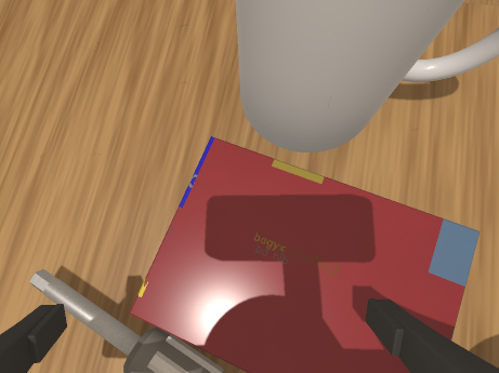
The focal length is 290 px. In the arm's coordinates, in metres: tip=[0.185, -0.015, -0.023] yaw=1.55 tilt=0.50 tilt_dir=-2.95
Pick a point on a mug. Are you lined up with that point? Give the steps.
Mug: at (338, 63)
Where the gripper would land: (224, 304)
Gap right in the picture ≈ 0.042 m
Gap up in the picture ≈ 0.079 m
Picture right, in the arm's axes = (cos(yaw), sin(yaw)) = (cos(1.55), sin(1.55)) = (0.021, 1.000)
Picture up, in the arm's axes = (-sin(yaw), cos(yaw)) = (-1.000, 0.021)
Move = gap right * picture right + gap up * picture up = 0.042 * (0.021, 1.000) + 0.079 * (-1.000, 0.021) = (-0.078, 0.044) m
New position = tip + move = (0.185, -0.015) + (-0.078, 0.044) = (0.107, 0.029) m
Distance to move = sqrt((-0.078)^2 + 0.044^2) = 0.090 m
Lined up (within 0.02 m)? 0.090 >= 0.02, so no
